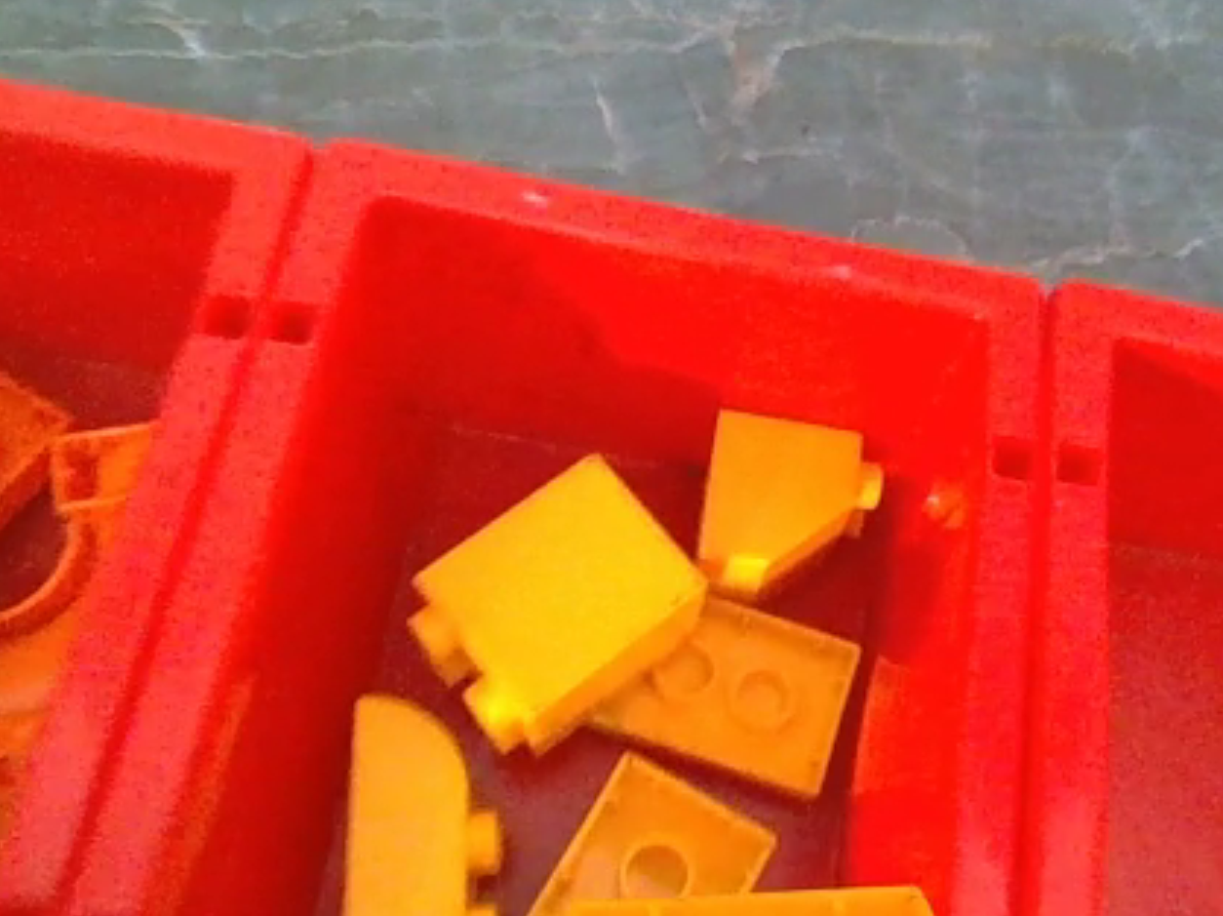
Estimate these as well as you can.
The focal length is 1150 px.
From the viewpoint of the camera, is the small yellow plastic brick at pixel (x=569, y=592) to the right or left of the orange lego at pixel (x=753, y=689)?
left
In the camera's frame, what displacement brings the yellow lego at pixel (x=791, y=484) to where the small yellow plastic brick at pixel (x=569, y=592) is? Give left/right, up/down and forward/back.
38 millimetres to the left; 20 millimetres down; 28 millimetres back
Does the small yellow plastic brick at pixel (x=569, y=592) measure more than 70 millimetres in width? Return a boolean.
false
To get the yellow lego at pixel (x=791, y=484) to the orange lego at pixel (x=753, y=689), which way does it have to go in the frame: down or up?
down
